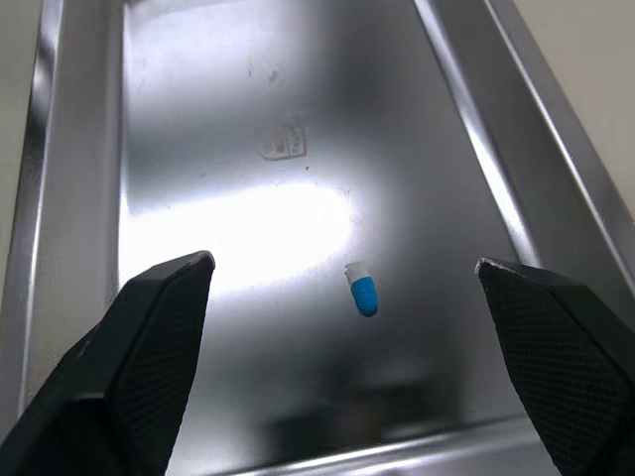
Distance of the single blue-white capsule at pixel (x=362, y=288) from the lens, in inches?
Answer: ~5.6 in
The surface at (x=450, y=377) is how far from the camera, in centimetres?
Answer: ~13.4 cm
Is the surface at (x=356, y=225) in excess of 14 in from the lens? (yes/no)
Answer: no
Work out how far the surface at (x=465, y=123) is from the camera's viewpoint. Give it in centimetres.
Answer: ~17.5 cm
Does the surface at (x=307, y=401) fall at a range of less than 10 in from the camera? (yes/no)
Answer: yes
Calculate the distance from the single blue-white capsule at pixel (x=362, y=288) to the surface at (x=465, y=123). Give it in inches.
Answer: ~3.7 in
